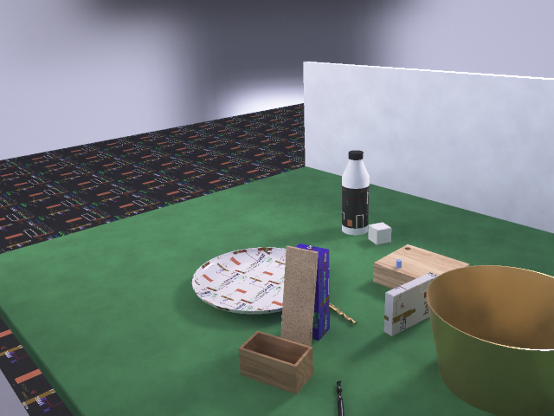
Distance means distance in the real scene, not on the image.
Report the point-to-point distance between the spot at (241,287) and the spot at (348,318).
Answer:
20.6 cm
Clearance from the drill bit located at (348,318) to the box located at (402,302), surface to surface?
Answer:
4.2 cm
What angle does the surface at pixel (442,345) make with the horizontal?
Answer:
78 deg
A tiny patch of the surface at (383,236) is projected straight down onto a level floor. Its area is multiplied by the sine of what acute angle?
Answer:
0 deg
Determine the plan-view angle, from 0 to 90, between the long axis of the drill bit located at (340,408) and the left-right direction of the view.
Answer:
86 deg
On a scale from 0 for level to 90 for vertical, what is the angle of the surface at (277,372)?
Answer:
90 deg
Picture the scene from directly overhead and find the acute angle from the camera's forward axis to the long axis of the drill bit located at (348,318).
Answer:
32 deg
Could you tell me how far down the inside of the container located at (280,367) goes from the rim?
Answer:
3.8 cm
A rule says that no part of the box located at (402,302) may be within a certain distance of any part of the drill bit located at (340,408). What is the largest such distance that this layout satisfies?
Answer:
13.3 cm
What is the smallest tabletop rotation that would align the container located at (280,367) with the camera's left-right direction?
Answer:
30 deg
